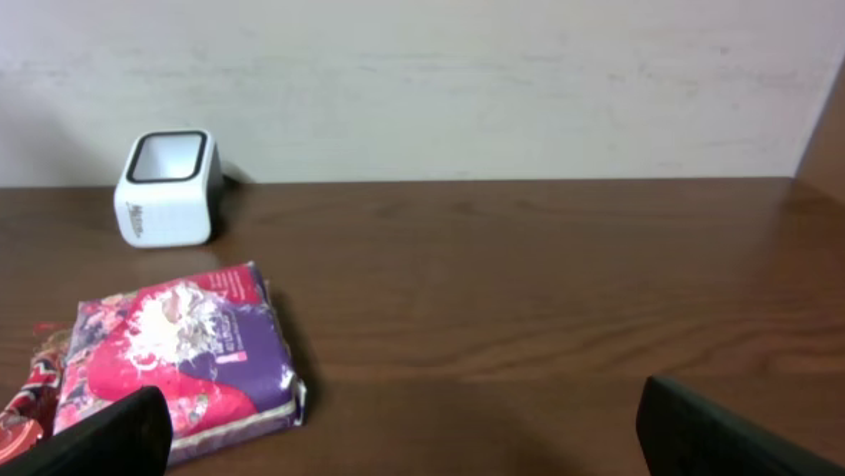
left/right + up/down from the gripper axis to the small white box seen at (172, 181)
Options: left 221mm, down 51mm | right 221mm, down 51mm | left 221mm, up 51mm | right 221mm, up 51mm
left 221mm, down 51mm
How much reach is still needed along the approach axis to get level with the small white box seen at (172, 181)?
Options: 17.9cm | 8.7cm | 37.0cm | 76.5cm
37.0cm
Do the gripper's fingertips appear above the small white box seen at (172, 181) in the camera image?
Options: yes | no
no
